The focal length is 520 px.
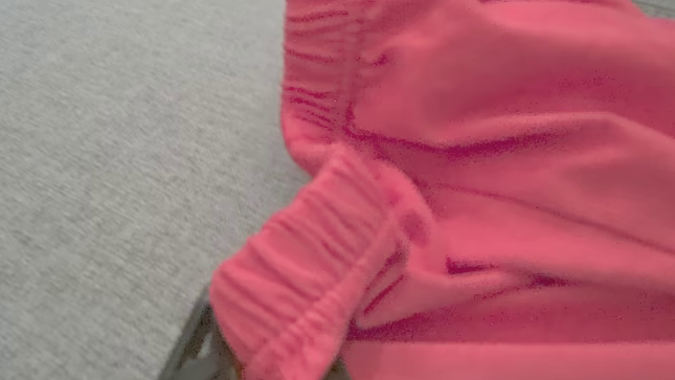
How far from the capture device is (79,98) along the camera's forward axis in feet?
0.55

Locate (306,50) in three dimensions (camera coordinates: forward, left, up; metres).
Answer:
(0.128, 0.008, 0.033)

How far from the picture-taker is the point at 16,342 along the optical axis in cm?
10.0

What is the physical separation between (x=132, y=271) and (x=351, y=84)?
2.70 inches

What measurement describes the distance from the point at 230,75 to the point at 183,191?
62 millimetres

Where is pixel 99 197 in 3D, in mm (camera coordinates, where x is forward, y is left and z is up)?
(134, 65, -1)

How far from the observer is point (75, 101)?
167mm

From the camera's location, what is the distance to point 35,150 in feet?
0.48

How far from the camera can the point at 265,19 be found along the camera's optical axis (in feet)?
0.73

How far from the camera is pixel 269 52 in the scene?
0.20m

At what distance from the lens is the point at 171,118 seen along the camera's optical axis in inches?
6.39

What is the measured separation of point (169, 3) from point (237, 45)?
53 millimetres

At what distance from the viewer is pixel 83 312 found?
0.351 ft

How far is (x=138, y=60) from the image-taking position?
189mm

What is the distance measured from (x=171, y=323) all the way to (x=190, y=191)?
0.04 m

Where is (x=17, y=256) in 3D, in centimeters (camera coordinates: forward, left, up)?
(11.7, 8.0, -1.6)
